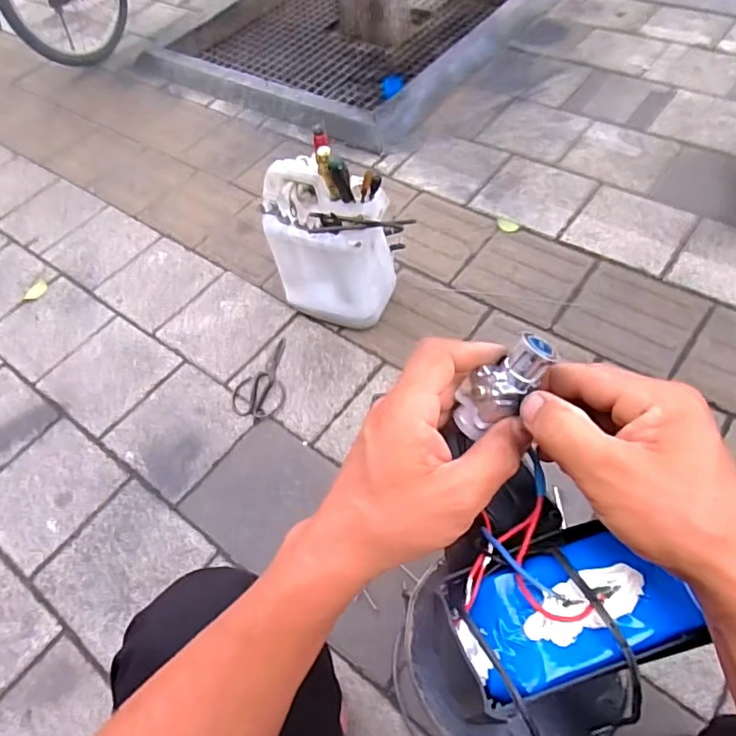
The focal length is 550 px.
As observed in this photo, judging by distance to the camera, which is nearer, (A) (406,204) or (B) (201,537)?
(B) (201,537)

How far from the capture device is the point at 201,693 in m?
0.294

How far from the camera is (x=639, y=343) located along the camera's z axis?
43.86 inches

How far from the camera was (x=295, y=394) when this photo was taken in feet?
3.793

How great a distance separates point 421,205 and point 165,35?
4.489ft

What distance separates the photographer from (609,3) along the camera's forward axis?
187.3 cm

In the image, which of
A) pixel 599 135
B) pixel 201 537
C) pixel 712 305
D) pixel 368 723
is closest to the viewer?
pixel 368 723

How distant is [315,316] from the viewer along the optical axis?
126.4cm

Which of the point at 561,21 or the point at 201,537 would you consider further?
the point at 561,21

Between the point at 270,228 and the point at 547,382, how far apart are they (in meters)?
0.833

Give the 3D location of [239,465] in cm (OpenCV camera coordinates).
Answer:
(-25.0, 18.9, 107.5)

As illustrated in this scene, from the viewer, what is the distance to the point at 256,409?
114.0 cm

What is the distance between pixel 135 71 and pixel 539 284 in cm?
162.1

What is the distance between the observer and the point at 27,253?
1482 mm

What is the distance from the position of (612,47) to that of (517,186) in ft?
2.220

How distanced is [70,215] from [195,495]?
3.265 ft

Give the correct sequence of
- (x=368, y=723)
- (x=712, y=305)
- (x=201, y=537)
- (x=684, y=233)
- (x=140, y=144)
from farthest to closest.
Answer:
(x=140, y=144)
(x=684, y=233)
(x=712, y=305)
(x=201, y=537)
(x=368, y=723)

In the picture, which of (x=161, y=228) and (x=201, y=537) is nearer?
(x=201, y=537)

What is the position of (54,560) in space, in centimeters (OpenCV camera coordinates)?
(-56.7, 34.9, 100.2)

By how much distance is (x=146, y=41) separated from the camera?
2.041 metres

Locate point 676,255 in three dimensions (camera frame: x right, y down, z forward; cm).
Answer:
(68.4, -24.9, 122.6)

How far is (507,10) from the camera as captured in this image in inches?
72.42

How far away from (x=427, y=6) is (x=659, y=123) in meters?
1.107
